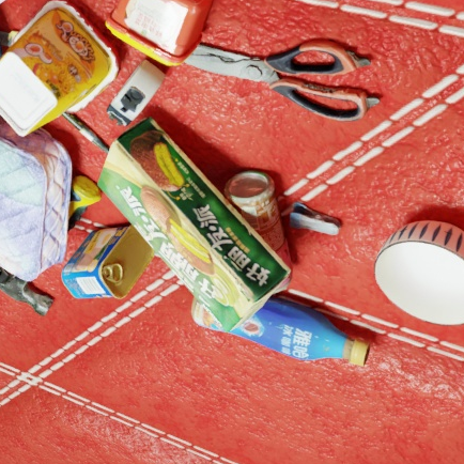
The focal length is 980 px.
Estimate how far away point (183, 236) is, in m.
1.083
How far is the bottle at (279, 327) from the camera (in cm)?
120.8
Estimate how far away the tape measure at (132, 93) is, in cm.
108.3
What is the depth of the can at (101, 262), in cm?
127.5
